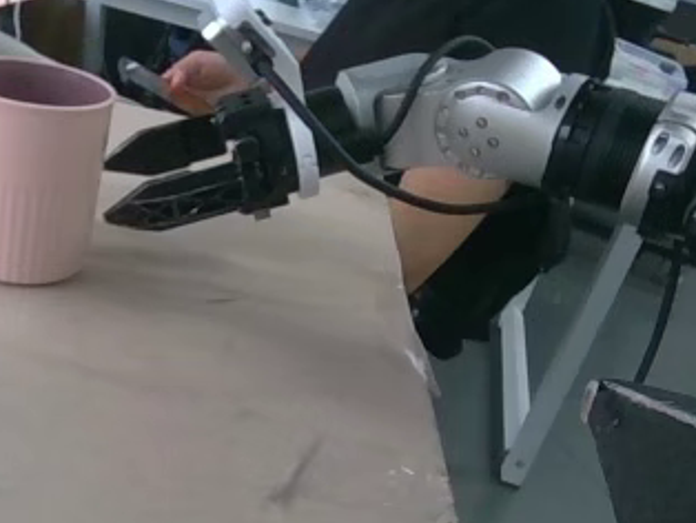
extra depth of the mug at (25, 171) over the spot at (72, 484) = 9.4 centimeters
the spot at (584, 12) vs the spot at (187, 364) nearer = The spot at (187, 364)
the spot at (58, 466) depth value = 31.0 centimeters
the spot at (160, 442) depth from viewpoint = 34.2 centimeters
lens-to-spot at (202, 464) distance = 33.7 centimeters
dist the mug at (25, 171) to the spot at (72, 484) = 16.3 centimeters
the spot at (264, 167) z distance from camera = 45.2 centimeters
